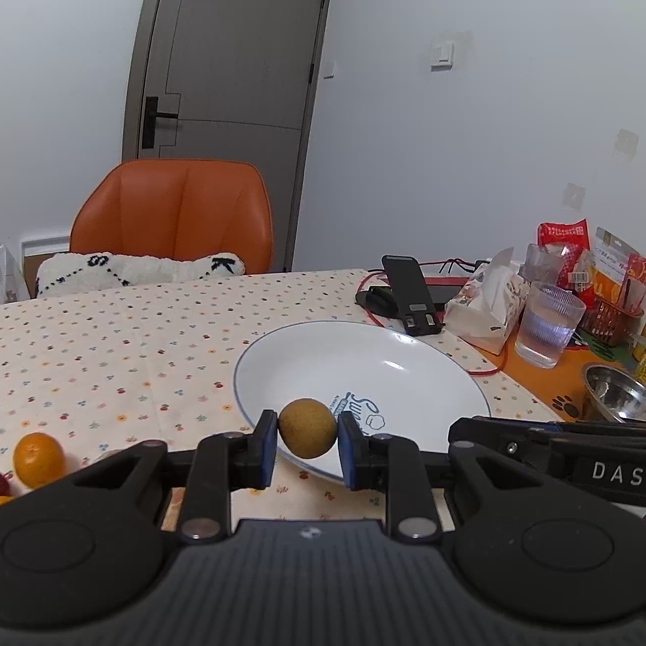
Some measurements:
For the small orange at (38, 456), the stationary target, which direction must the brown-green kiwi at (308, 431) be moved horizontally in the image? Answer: Left
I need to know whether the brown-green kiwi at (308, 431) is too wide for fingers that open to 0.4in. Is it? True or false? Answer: True
